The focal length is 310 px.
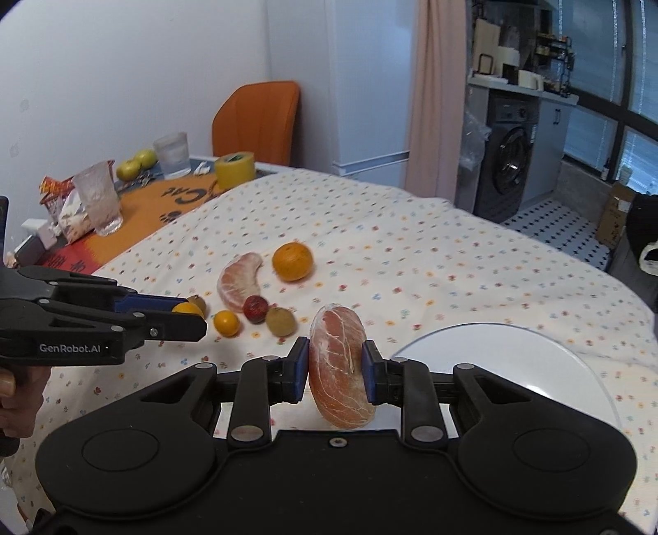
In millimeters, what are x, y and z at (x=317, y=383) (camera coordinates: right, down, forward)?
(-9, 47, 124)

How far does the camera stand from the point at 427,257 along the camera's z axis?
34.8 cm

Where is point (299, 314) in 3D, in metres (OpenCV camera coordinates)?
(-0.038, 0.041, 0.296)

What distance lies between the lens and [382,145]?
1.070 m

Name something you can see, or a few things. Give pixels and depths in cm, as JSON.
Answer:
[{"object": "flower-print tablecloth", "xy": [411, 247], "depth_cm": 37.3}, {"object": "yellow tape roll", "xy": [235, 169], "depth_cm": 52.9}, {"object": "peeled pomelo segment", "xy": [339, 366], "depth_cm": 12.6}, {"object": "red fruit", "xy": [255, 308], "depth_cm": 27.8}, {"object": "small citrus", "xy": [226, 322], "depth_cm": 26.6}, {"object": "brown fruit", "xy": [281, 322], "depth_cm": 26.4}]

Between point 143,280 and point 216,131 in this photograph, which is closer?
point 143,280

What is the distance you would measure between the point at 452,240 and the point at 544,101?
188.5 centimetres

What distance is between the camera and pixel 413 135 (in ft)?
3.600

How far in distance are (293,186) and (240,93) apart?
933 mm

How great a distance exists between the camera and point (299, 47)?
90.6 centimetres

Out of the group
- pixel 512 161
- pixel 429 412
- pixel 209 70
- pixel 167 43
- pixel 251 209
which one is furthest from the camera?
pixel 512 161

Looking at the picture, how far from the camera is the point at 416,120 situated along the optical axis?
1.051m

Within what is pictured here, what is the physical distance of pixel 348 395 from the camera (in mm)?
121

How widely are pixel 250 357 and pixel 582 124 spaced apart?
2835 millimetres

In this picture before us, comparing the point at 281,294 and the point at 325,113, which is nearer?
the point at 281,294

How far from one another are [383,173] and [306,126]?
349 millimetres

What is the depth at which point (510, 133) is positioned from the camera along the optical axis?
4.517ft

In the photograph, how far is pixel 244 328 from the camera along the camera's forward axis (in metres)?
0.282
